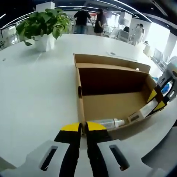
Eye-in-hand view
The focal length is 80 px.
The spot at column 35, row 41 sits 13.4 inches from the camera.
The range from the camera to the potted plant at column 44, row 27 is 10.7 inches.
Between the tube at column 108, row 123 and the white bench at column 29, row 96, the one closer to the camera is the tube.
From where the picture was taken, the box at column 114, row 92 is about 10.7 inches away.
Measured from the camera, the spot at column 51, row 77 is 11.0 inches away.
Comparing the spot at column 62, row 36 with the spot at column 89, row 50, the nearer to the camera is the spot at column 89, row 50.
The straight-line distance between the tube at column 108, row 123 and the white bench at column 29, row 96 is 10.3 inches.
